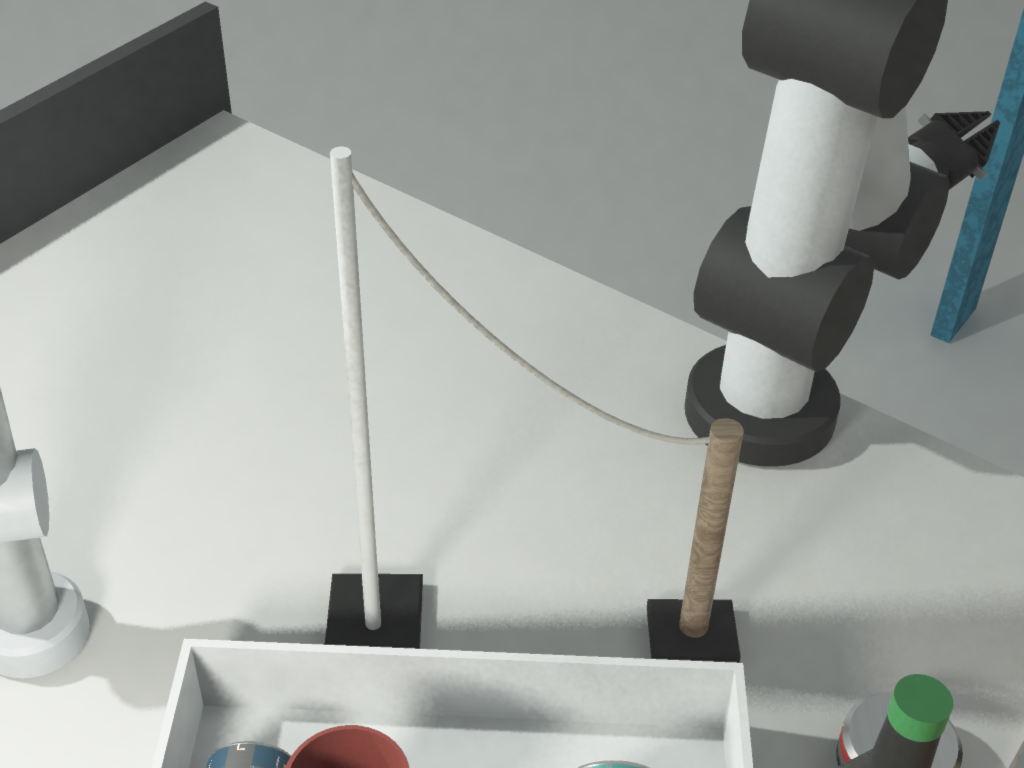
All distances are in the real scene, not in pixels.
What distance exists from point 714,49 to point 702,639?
2.589 metres

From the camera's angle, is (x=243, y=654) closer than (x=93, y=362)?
Yes

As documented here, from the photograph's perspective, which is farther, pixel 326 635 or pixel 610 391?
pixel 610 391

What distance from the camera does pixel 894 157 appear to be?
4.019 ft

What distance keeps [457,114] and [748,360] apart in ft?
6.938

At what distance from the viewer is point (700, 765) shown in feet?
3.463

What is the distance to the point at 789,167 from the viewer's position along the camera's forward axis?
1122 mm

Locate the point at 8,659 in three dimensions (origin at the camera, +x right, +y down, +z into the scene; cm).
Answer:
(-37.5, 20.5, 108.2)

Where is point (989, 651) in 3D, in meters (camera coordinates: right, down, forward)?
(0.375, 0.210, 1.140)

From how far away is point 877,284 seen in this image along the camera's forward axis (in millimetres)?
2834

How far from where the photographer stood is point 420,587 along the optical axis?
1.157 m

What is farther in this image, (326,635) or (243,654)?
(326,635)

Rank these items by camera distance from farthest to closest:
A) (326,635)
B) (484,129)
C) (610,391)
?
1. (484,129)
2. (610,391)
3. (326,635)

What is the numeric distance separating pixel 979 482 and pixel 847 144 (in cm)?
35.6

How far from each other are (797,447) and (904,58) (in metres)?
0.366

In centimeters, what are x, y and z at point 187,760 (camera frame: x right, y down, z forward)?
(-23.2, 26.9, 103.9)

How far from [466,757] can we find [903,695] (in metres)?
0.405

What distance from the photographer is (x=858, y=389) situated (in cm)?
261.0

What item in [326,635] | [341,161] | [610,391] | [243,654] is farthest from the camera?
[610,391]

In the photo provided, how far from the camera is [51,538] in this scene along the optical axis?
47.45 inches

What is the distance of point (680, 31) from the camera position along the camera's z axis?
354.8 cm

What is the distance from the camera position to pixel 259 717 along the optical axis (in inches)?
42.42

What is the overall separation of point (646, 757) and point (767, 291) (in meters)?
0.385
